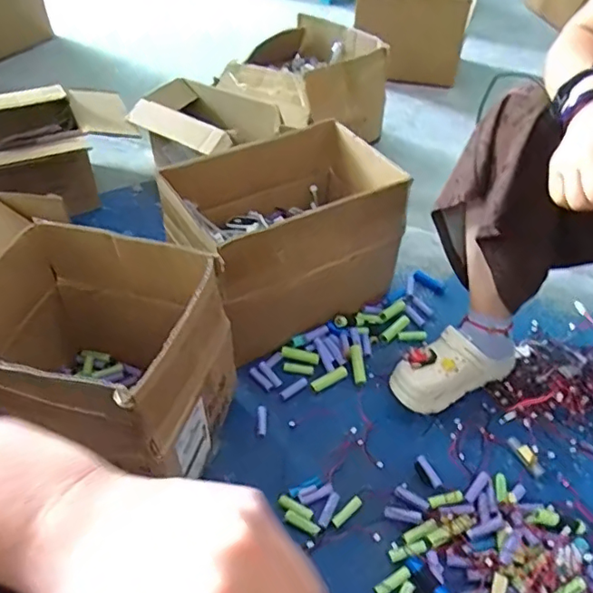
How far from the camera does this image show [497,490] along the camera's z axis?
30.99 inches

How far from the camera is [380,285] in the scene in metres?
1.006

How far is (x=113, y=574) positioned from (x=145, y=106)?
119.8cm

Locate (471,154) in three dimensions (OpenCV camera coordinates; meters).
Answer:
(0.233, -0.189, 0.738)

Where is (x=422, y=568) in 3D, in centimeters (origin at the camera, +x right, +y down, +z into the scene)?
(16.3, 35.0, 71.6)

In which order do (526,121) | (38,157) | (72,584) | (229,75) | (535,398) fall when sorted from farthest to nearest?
(229,75)
(38,157)
(535,398)
(526,121)
(72,584)

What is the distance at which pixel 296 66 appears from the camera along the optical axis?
147.7 centimetres

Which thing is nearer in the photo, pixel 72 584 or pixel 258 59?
pixel 72 584

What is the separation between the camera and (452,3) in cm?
157.8

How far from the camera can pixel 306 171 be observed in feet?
3.395

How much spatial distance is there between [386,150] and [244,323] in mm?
818

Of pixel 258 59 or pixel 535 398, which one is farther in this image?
pixel 258 59

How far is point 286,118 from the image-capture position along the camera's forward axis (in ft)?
4.247

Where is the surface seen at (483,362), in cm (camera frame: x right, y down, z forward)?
(29.0, 10.2, 85.9)

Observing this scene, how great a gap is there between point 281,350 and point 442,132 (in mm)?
975

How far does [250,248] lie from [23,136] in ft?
1.986

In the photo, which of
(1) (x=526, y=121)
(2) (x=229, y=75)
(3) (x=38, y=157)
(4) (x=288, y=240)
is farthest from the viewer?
(2) (x=229, y=75)

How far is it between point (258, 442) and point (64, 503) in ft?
2.194

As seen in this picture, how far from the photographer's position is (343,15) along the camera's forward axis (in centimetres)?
230.9

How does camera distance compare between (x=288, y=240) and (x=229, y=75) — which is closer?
(x=288, y=240)

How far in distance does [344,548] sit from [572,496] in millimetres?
343

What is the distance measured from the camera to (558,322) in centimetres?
102.6

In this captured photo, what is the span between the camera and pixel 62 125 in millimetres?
1128
